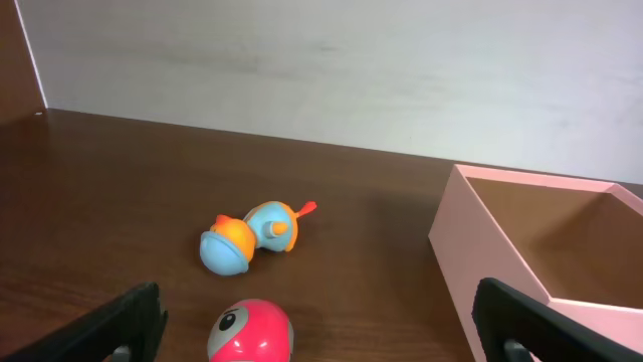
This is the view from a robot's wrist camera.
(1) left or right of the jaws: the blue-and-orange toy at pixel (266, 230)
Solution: Left.
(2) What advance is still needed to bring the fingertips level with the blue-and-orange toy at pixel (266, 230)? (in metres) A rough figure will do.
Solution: Around 0.20 metres.
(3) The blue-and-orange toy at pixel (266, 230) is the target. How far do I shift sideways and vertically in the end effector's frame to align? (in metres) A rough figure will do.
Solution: Left 0.06 metres; down 0.12 metres.
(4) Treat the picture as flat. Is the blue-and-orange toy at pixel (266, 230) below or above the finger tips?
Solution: Above.
